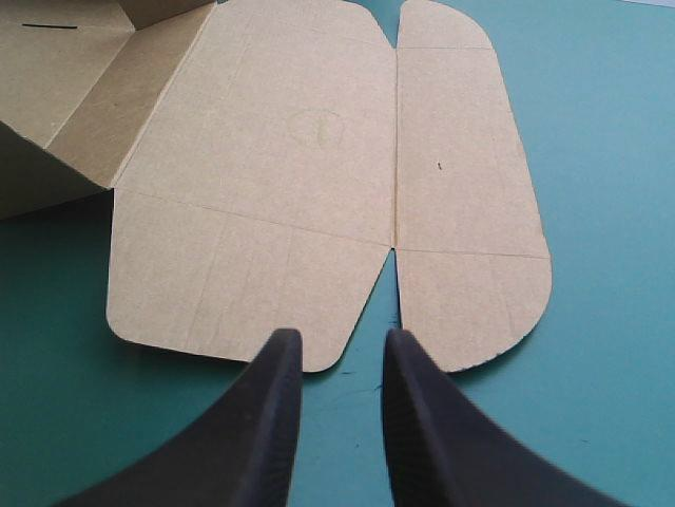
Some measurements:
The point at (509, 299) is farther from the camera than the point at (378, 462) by 6.5 cm.
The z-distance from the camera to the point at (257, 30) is 51.7 cm.
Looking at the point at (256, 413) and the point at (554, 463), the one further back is the point at (554, 463).
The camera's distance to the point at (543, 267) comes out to 33.5 cm.
